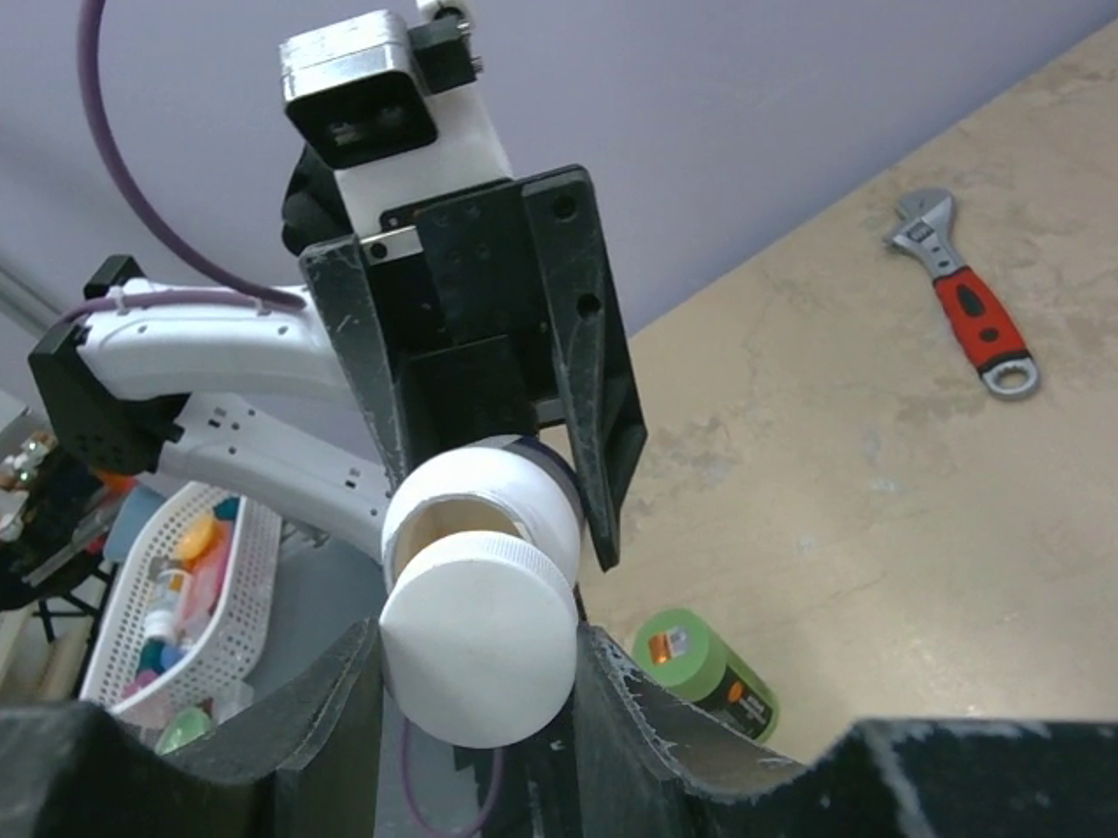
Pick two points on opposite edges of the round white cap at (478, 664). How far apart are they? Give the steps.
Real size ≈ 4.2 cm
Opposite edges: (478, 532), (478, 747)
Size in pixels = 747 - 532 = 215 px
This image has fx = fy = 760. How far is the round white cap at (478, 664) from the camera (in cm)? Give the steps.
Depth = focal length · real size / size in pixels = 760 · 4.2 / 215 = 14.8 cm
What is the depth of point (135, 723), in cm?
81.8
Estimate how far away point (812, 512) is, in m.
0.567
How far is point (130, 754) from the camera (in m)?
0.040
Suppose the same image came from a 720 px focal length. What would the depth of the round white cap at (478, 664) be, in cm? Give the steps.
Depth = focal length · real size / size in pixels = 720 · 4.2 / 215 = 14.1 cm
